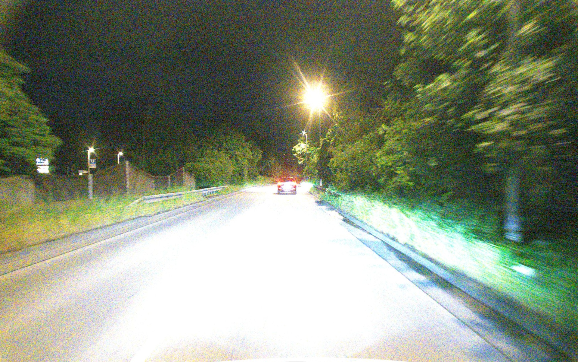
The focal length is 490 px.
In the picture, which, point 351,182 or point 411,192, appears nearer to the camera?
point 411,192

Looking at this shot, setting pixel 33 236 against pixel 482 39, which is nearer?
pixel 482 39

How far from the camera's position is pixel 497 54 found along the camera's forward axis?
765 centimetres

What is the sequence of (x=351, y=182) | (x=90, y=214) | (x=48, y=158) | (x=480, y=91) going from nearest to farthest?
(x=480, y=91), (x=48, y=158), (x=90, y=214), (x=351, y=182)

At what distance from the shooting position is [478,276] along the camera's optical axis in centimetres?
682

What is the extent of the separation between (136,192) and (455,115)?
58.7 ft

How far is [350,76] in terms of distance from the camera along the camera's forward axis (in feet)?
126

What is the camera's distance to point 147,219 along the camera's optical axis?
1763 cm

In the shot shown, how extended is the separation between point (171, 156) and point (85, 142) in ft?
104

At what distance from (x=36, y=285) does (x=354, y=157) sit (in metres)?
14.0

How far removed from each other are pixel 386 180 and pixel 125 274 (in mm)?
9481

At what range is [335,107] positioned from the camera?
3764 centimetres

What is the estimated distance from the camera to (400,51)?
927 centimetres

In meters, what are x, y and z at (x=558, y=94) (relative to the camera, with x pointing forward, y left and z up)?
(5.53, -3.01, 0.90)

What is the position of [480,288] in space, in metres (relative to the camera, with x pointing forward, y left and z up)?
(6.37, -2.44, -1.38)

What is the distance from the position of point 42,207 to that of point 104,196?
15.7 feet

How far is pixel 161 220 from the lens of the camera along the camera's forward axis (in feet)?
60.3

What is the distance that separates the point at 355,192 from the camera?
18.6m

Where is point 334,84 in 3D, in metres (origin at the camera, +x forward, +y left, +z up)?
(36.99, -3.13, 6.76)

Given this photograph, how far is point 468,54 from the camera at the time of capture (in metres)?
8.46

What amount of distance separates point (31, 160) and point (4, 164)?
2007mm

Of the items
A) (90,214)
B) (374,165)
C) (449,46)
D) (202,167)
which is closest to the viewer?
(449,46)

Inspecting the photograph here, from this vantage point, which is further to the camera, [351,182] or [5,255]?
[351,182]
